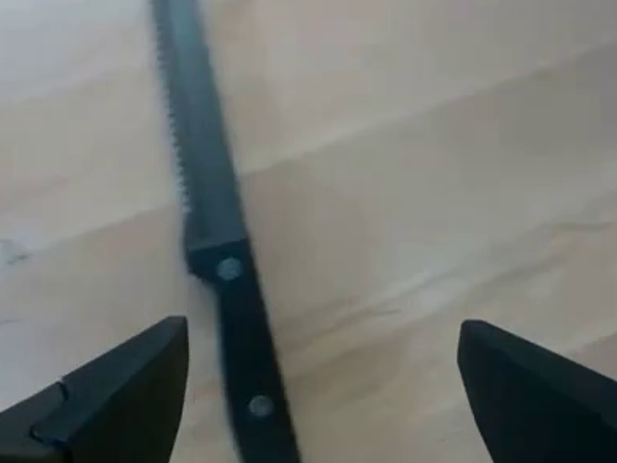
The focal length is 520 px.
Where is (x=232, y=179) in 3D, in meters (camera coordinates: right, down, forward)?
(-0.024, -0.016, 0.159)

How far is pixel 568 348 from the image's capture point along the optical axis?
0.177 metres

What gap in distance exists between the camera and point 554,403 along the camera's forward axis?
7.3cm

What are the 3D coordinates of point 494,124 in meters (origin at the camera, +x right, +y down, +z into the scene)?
(0.063, -0.036, 0.182)

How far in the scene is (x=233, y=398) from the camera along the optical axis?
0.145 meters

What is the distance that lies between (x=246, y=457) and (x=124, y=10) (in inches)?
5.59

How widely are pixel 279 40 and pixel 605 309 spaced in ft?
0.470

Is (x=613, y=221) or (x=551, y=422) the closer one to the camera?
(x=551, y=422)

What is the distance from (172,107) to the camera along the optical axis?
0.527 feet

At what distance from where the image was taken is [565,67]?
0.191m

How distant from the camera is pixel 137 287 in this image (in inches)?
5.97

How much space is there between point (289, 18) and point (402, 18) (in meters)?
0.039

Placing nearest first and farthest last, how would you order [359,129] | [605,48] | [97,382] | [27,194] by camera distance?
[97,382] → [27,194] → [359,129] → [605,48]

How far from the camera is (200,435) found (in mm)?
150

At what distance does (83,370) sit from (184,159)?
94 mm

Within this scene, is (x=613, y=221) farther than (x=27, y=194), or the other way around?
(x=613, y=221)

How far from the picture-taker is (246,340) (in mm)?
148

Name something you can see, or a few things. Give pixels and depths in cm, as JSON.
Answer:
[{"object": "thin dark knife", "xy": [238, 325], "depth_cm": 14.8}]
